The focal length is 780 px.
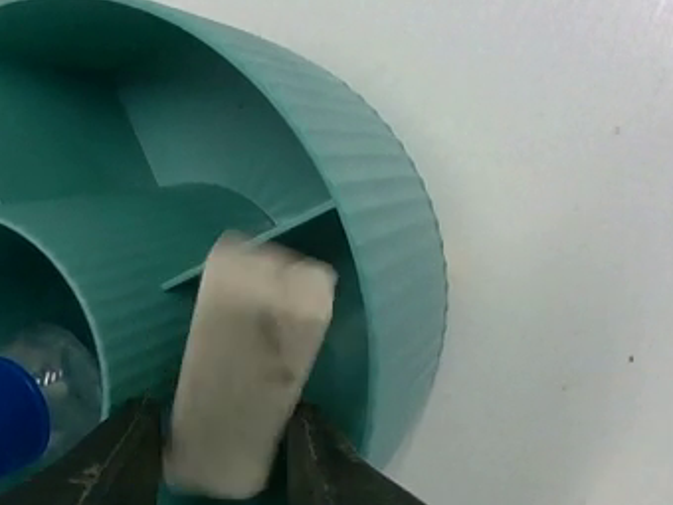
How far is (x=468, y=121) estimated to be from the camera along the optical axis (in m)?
0.23

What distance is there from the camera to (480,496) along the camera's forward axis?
23.7 centimetres

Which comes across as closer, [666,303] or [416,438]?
[666,303]

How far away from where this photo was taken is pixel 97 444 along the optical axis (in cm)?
11.4

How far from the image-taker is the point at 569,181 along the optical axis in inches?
8.61

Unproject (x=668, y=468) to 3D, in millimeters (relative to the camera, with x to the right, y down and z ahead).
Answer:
(91, 60, 218)

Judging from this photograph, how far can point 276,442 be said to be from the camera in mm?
141

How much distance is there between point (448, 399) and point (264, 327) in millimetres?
118

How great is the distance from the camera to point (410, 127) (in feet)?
0.76

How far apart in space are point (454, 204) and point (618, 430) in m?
0.08

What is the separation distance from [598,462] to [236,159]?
0.13m

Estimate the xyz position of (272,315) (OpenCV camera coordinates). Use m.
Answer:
(-0.011, 0.011, 0.131)

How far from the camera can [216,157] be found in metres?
0.22

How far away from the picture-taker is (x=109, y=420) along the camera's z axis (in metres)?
0.13

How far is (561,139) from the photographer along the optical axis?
0.715 feet

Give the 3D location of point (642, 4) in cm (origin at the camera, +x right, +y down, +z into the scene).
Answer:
(7.5, -6.1, 20.9)

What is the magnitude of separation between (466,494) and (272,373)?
0.13m

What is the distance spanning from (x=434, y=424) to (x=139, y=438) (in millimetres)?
137

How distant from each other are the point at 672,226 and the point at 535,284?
3.7cm
